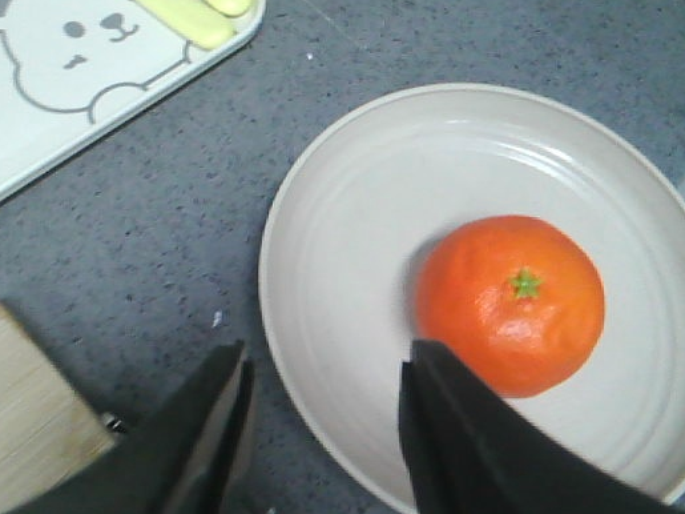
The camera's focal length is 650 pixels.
Along the camera's viewing axis, the surface at 494,314 is twenty-four centimetres out.
Out of the surface at 406,45 and the surface at 409,398, the one further from the camera is the surface at 406,45.
distance from the surface at 44,36 to the surface at 406,45 is roughly eighteen centimetres
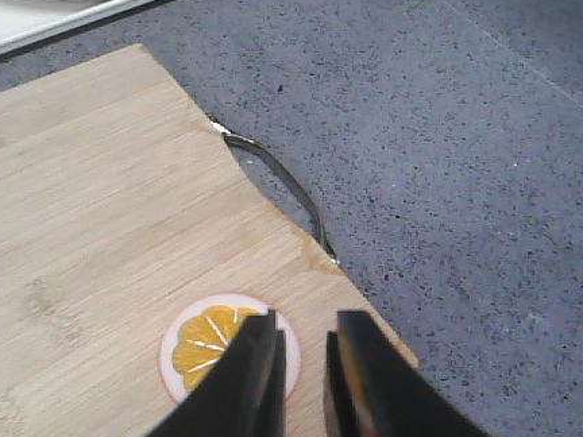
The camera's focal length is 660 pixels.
Along the camera's viewing axis, the surface at 551,300 is thirty-four centimetres out.
distance from the surface at 199,352 to the surface at 6,359 is roughly eight centimetres
